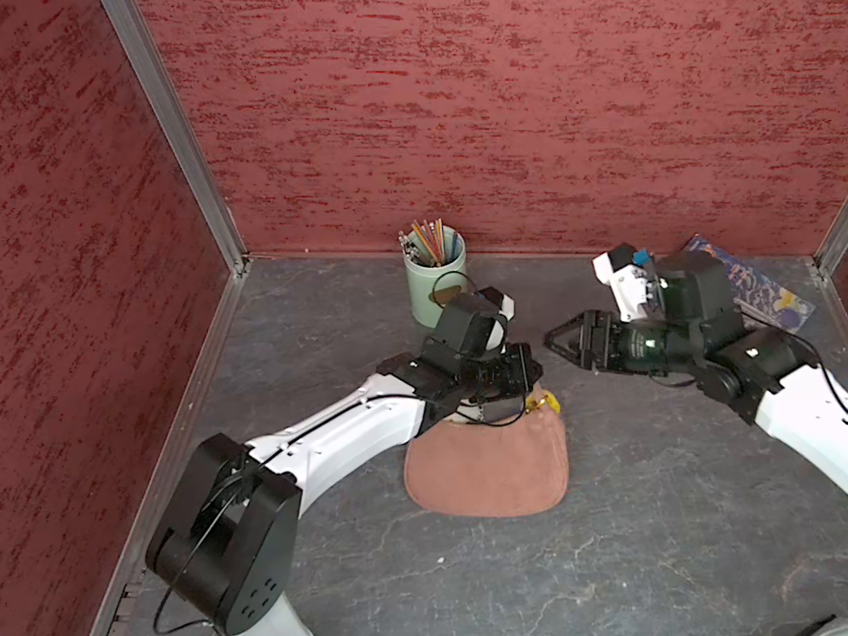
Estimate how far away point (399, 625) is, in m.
0.808
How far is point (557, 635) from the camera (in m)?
0.802
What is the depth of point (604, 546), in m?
0.878
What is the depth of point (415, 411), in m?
0.612
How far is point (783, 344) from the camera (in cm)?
56.5
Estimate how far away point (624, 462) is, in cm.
95.6
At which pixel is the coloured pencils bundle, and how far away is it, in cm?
(433, 242), 106.0 cm
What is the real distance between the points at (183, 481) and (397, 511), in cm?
46.7
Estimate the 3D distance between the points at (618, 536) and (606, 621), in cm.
11.6
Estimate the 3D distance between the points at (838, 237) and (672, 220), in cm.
32.6
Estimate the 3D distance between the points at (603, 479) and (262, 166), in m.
0.801
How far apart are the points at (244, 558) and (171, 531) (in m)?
0.073
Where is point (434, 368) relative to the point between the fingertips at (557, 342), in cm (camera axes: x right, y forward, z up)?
-14.2, -8.3, -2.5
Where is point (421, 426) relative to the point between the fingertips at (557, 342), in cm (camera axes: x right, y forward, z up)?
-15.1, -12.1, -8.2
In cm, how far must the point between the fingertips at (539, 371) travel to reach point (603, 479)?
21.0
